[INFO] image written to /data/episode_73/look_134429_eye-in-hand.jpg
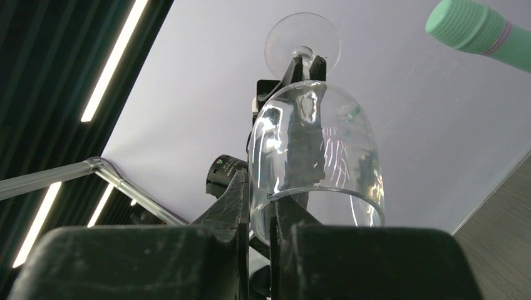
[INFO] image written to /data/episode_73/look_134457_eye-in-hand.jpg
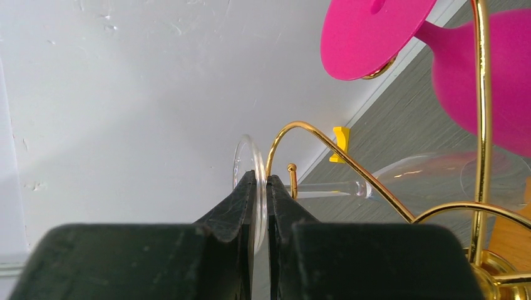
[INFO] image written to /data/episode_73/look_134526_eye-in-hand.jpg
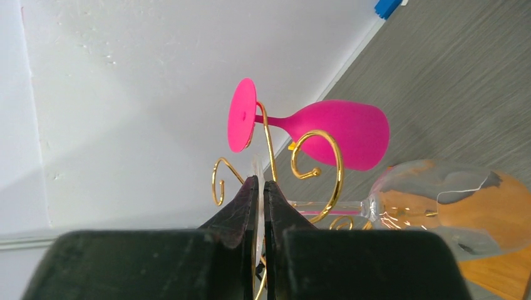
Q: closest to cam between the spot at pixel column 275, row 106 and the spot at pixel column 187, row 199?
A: the spot at pixel column 275, row 106
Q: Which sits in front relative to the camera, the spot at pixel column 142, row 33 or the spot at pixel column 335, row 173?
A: the spot at pixel column 142, row 33
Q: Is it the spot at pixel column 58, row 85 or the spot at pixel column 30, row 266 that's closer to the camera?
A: the spot at pixel column 58, row 85
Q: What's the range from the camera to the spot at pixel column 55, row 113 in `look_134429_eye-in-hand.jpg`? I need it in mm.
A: 1922mm
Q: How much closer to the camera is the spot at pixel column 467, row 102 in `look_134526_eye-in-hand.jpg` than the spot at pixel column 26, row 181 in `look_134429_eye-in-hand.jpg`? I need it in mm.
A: 213mm
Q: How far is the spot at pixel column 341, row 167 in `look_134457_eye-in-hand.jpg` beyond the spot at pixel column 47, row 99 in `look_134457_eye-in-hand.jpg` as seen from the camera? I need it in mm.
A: 183mm
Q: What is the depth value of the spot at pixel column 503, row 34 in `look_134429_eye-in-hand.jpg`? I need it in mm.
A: 268mm
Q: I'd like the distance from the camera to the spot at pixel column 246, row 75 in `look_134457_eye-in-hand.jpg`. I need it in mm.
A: 456mm
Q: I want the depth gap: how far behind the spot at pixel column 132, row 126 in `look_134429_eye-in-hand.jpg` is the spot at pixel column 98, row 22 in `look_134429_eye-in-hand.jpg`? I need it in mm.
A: 999mm
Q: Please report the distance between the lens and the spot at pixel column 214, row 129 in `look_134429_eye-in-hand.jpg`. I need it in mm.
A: 770mm
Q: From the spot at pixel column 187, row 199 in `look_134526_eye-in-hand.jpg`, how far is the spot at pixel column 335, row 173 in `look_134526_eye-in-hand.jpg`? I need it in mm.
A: 551mm
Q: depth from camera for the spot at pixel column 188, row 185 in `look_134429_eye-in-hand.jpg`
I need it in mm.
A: 816mm
